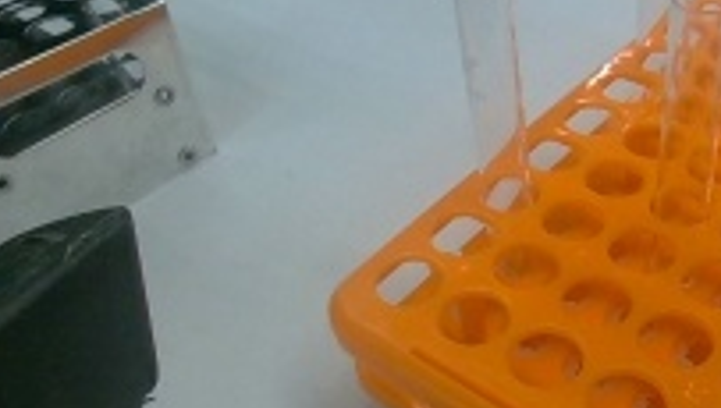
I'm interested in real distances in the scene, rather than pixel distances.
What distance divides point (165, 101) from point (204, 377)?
12.8cm

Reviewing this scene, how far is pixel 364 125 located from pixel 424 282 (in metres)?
0.161

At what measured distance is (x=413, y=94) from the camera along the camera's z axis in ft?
1.222

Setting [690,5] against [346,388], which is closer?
[690,5]

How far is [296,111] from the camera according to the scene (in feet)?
1.241

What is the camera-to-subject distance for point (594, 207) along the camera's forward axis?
8.51 inches

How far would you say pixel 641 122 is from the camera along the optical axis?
0.244 m

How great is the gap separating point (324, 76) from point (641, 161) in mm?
206

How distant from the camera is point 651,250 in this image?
20.5 cm

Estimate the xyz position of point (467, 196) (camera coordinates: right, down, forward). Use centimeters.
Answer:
(3.3, -0.2, 23.1)

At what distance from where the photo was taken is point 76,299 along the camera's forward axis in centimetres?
7.3

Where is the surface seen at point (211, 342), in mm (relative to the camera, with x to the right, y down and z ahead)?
(-50, 48, 272)

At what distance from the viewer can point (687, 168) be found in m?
0.203

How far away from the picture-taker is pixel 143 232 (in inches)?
12.85

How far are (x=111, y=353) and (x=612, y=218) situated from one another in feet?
0.536

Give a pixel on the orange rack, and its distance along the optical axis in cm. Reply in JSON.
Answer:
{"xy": [680, 342], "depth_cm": 18.2}

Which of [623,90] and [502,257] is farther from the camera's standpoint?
[623,90]

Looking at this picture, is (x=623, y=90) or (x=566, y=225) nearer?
(x=566, y=225)
